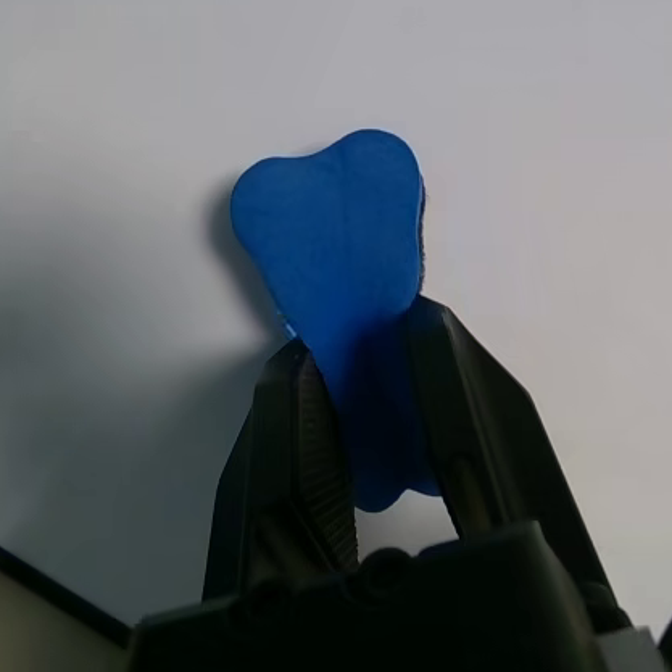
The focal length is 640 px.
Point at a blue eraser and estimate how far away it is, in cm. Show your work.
Location: (336, 232)
Opposite edges: (312, 153), (416, 490)
Span in the image = √((416 - 312)² + (490 - 153)²) = 353 px
Actual span ≈ 7.3 cm
Depth = focal length · actual span / span in the image = 640 · 7.3 / 353 = 13.2 cm
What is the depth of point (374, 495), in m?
0.13
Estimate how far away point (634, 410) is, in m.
0.15
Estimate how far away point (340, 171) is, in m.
0.13
